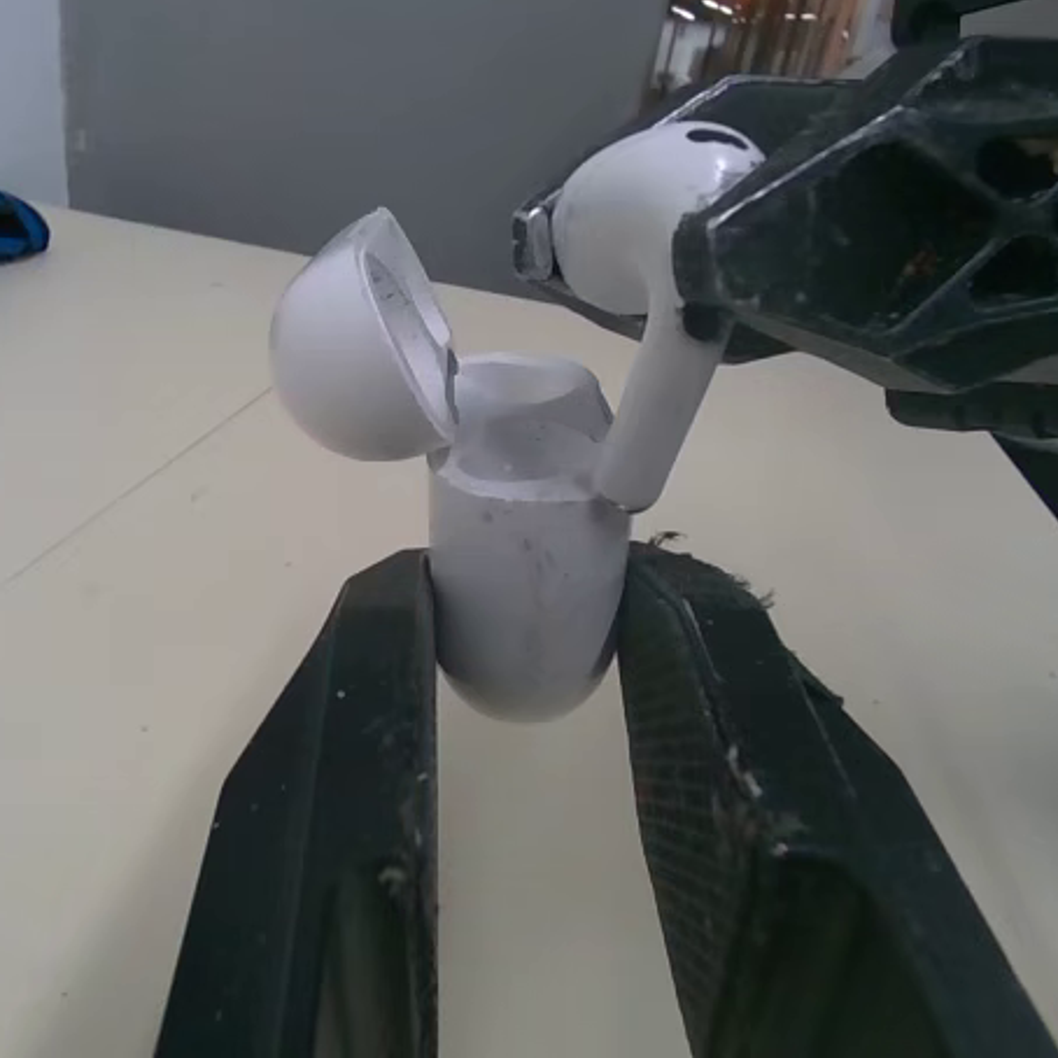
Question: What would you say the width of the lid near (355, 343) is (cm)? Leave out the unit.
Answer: 2

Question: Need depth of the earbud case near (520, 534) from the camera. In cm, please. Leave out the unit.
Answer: 8

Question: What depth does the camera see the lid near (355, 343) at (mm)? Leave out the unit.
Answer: 77

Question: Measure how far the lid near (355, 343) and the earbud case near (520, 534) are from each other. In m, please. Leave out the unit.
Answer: 0.02

